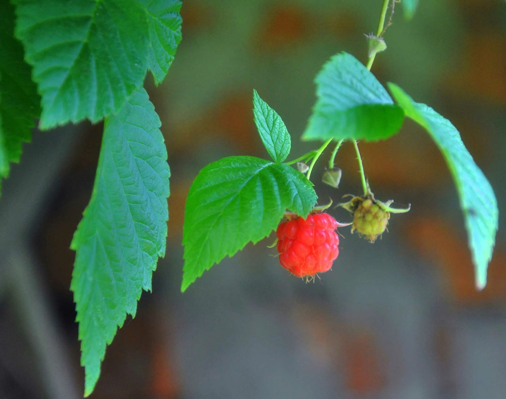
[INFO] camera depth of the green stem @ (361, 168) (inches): 7
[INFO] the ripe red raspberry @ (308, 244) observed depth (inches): 7
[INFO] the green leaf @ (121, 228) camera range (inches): 6
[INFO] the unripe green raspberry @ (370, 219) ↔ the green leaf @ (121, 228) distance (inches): 3
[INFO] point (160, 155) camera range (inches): 7
